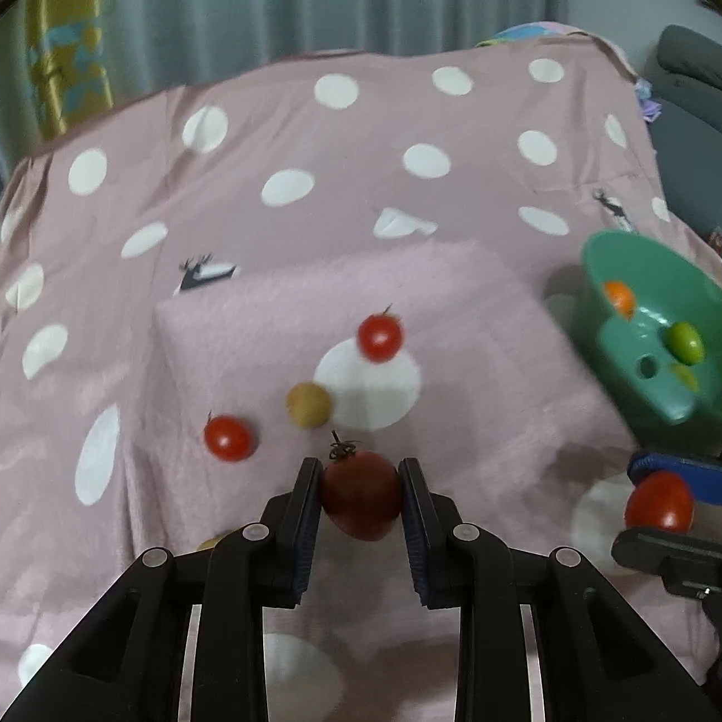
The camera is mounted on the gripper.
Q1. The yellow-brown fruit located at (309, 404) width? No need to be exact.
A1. 1 in

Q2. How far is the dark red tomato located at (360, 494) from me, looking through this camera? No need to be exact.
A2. 4 in

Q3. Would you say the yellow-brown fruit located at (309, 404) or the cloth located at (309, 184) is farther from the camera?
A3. The cloth

